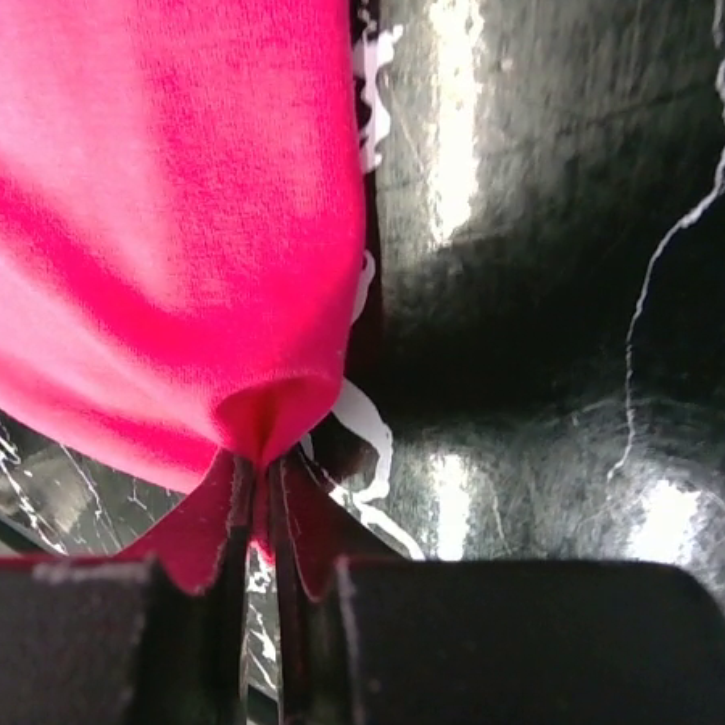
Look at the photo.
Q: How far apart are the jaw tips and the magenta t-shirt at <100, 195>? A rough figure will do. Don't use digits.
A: Seven centimetres
